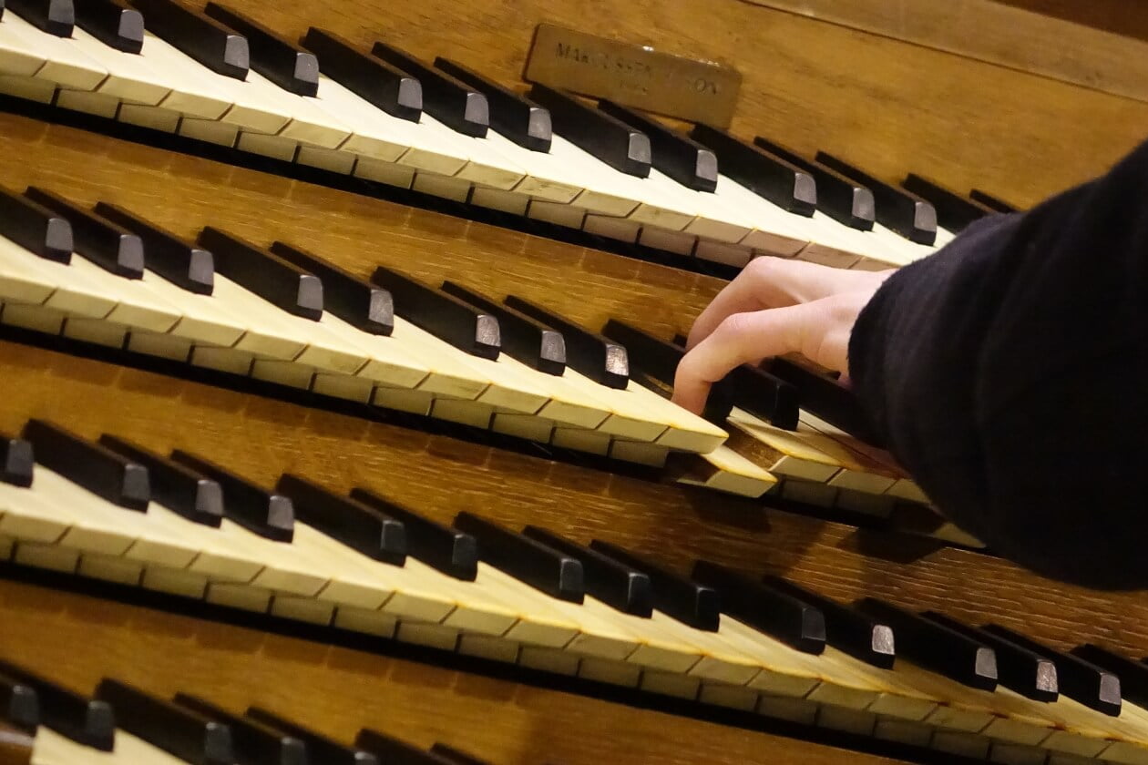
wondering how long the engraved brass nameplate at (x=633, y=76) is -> approximately 7.8 centimetres
